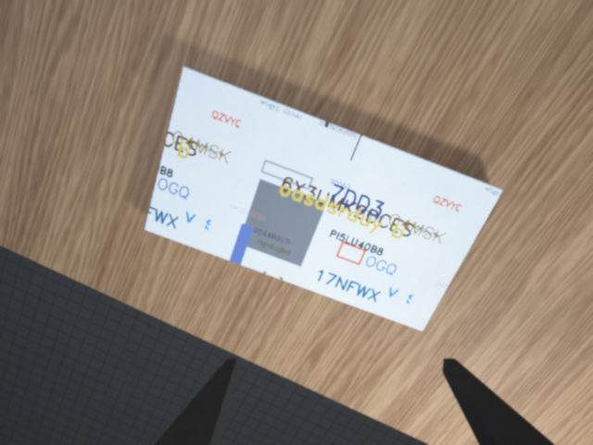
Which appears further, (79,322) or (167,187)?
(79,322)

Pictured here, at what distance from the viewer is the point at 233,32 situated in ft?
0.88

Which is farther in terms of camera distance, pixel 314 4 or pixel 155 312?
pixel 155 312

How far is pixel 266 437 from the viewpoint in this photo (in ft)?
4.40

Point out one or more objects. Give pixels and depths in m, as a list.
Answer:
- box (313, 201): 0.279 m

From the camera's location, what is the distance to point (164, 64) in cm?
27.8

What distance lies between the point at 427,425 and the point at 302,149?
0.32m

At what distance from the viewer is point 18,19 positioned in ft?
0.90

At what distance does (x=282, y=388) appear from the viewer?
1.27 meters

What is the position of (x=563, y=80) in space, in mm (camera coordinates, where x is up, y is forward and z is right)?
(107, 261, 202)

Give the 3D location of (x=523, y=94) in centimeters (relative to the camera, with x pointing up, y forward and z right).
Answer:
(9.9, 26.5, 17.5)

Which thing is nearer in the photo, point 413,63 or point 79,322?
point 413,63

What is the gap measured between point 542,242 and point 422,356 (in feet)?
0.50

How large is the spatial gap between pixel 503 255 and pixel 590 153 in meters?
0.10

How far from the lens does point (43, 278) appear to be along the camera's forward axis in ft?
3.94

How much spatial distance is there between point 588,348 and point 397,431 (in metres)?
1.17

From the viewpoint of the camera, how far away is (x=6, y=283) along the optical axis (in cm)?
121.6

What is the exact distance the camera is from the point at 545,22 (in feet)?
0.82
